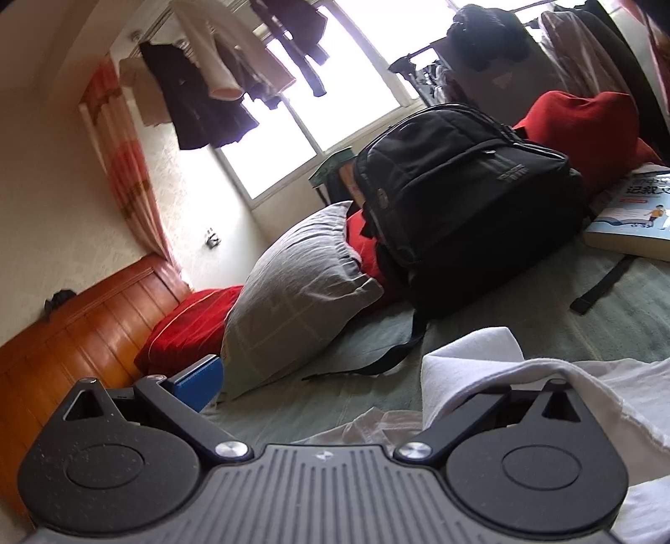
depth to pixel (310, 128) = 7 feet.
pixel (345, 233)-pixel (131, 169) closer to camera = Pixel (345, 233).
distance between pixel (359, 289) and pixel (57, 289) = 5 feet.
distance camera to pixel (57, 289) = 3 feet.
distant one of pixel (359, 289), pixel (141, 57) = Pixel (141, 57).
